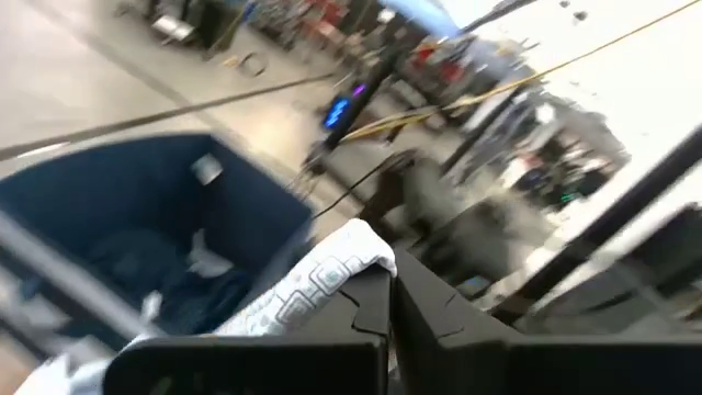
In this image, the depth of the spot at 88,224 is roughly 525 millimetres.
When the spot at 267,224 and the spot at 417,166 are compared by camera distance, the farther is the spot at 267,224.
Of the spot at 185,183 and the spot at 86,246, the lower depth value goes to the spot at 86,246.
